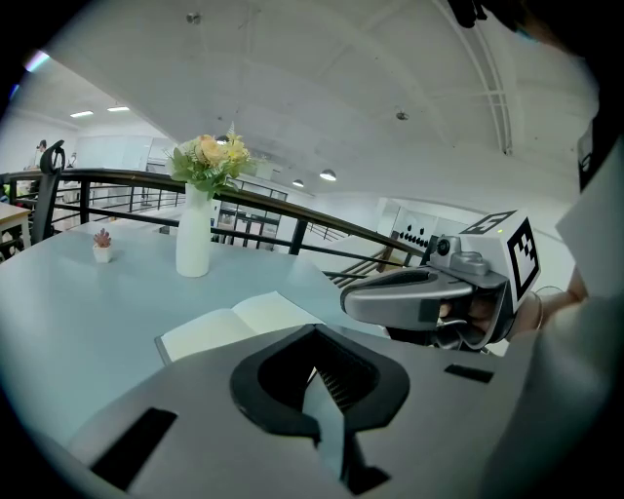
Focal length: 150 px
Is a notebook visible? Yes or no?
Yes.

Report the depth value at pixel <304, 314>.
14.3 inches.

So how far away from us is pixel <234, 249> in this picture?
24.5 inches.

